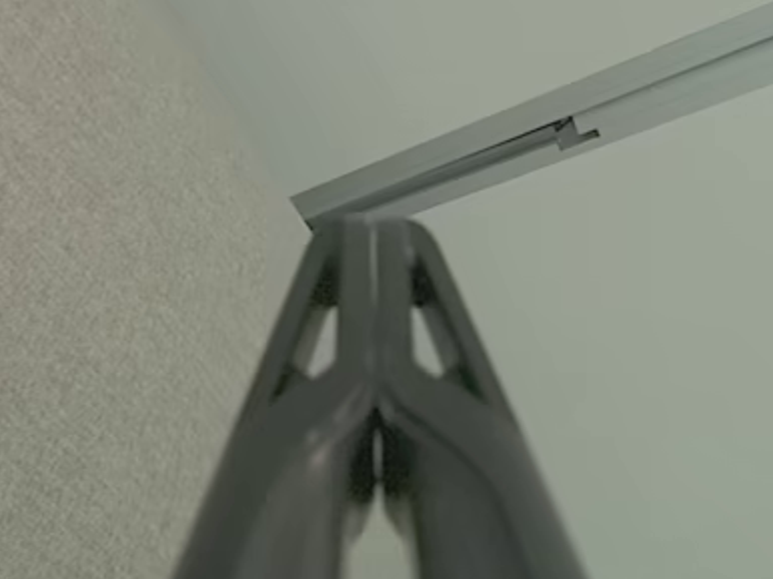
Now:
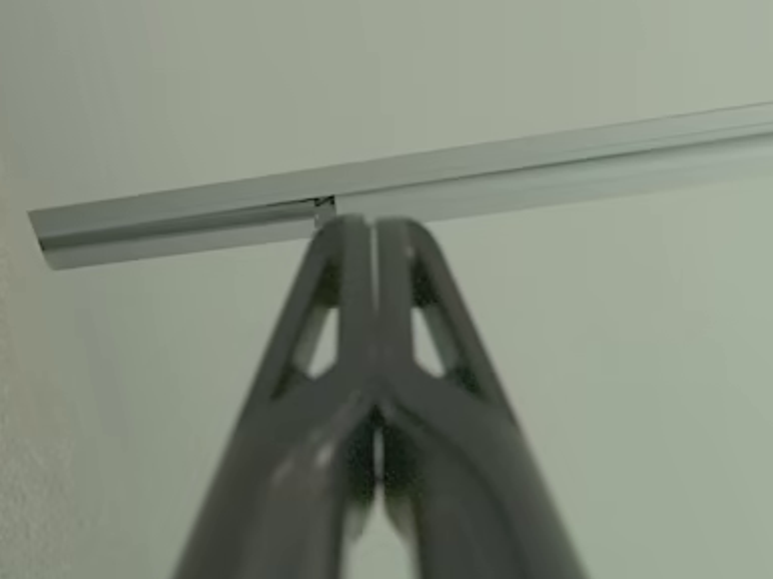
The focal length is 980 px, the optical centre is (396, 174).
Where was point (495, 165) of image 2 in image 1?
[731, 45]
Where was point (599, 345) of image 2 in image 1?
out of view
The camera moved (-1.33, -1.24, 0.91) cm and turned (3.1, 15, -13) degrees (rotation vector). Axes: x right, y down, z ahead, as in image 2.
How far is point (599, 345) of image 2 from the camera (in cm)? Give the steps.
Same point in image 1: out of view, so can't triangulate
Estimated depth ≈ 91.0 cm
